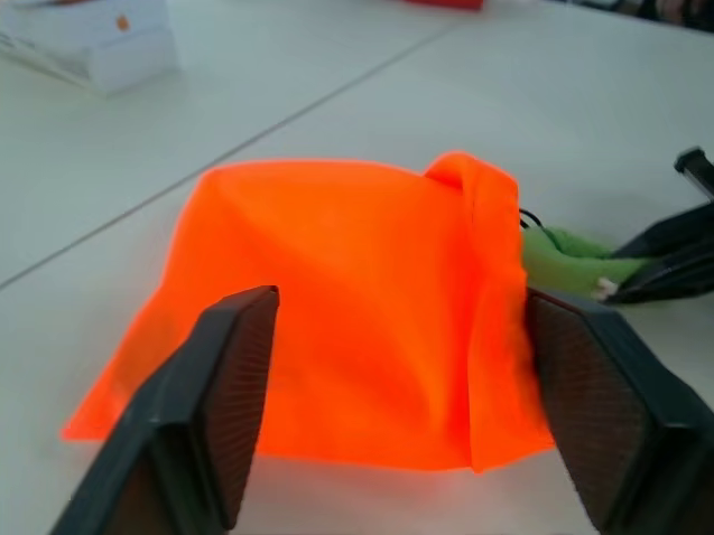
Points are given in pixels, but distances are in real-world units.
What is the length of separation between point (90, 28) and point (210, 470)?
1.227 ft

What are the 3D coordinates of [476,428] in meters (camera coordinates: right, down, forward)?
(0.025, 0.034, 0.093)

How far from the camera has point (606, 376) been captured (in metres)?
0.07

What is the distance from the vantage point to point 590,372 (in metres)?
0.07

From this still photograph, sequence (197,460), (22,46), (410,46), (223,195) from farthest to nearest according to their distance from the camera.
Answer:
(410,46)
(22,46)
(223,195)
(197,460)

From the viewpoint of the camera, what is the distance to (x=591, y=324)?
0.240ft

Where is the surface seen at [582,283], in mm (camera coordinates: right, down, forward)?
(91, 7, 178)

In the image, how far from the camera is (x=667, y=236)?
184mm

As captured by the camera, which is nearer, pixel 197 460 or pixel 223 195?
pixel 197 460

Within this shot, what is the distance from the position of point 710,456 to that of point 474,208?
67 mm

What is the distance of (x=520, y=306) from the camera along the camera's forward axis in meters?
0.09

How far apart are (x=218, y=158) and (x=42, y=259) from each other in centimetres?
11.9

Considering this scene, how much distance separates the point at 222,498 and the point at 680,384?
2.72 inches

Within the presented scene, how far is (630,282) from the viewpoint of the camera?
0.18m

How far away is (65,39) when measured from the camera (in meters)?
0.31

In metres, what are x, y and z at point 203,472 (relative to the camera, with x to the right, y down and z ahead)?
(-0.022, 0.030, 0.063)

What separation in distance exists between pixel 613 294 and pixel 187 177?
9.46 inches

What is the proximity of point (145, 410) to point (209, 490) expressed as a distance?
0.01 metres

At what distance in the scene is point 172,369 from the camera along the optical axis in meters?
0.07

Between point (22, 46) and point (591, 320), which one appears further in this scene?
point (22, 46)

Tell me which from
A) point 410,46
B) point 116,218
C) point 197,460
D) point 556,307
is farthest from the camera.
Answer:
point 410,46

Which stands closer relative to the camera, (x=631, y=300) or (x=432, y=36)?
(x=631, y=300)

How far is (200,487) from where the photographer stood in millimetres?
63
